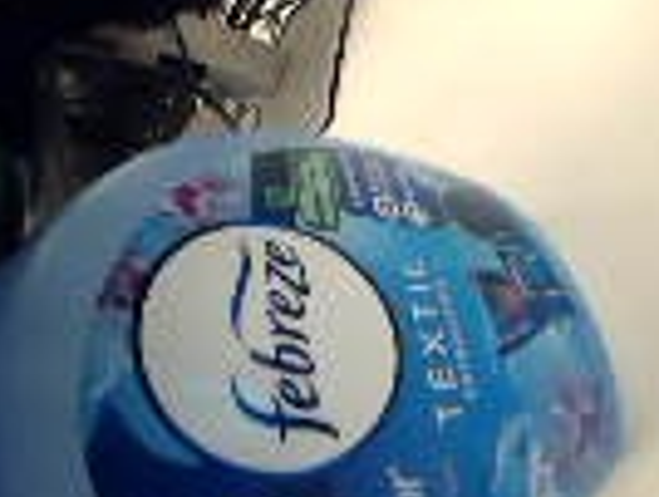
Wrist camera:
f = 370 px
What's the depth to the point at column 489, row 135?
About 13.5 centimeters
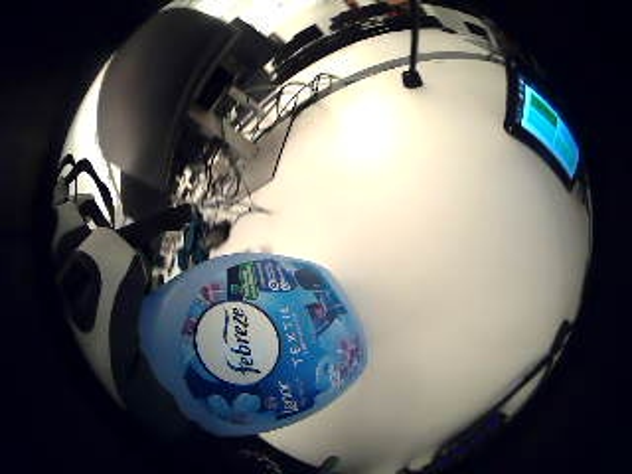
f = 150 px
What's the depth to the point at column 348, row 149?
About 20.3 centimeters
